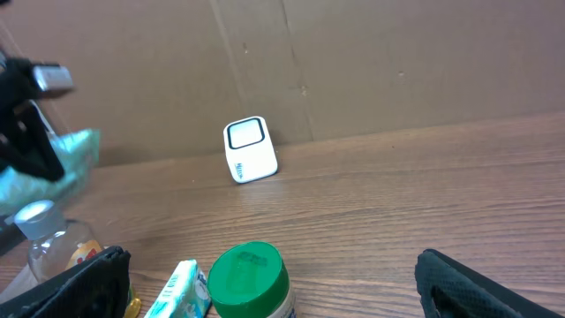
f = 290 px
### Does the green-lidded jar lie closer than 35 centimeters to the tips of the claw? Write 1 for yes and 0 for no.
1

